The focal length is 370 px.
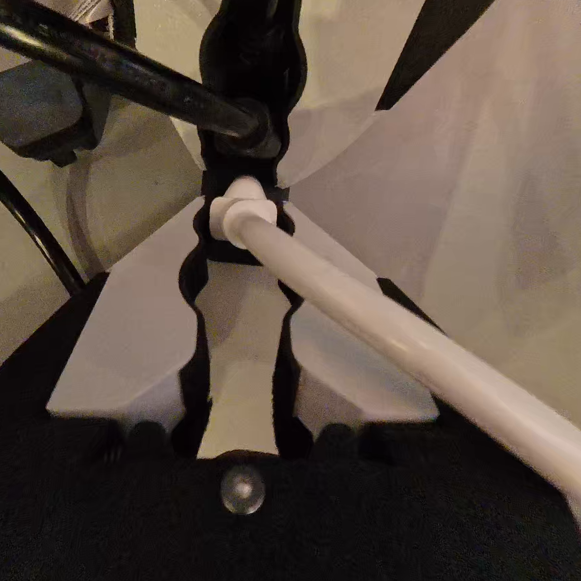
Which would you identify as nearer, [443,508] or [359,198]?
[443,508]

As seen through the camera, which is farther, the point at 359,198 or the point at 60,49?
the point at 359,198

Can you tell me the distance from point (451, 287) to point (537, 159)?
2.84 inches

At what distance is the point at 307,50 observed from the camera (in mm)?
86

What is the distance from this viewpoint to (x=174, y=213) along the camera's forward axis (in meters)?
0.174

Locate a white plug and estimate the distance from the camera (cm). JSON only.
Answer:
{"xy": [241, 203], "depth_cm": 10.7}

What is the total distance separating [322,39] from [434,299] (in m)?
0.145

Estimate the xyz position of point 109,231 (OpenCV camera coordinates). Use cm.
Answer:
(-9.3, -3.1, 17.3)

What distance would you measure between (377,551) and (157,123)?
0.574ft

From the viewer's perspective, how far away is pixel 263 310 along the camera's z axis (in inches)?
7.52

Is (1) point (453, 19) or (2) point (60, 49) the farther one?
(1) point (453, 19)

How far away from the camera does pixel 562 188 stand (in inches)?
7.43

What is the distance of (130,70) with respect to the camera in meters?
0.056

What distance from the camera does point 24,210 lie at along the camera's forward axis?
135mm

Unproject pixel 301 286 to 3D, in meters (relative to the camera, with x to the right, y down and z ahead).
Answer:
(0.001, -0.002, 0.078)

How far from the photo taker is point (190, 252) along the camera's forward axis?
0.324ft

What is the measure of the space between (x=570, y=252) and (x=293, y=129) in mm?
163

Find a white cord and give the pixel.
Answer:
[418, 345]

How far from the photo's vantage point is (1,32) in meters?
0.046
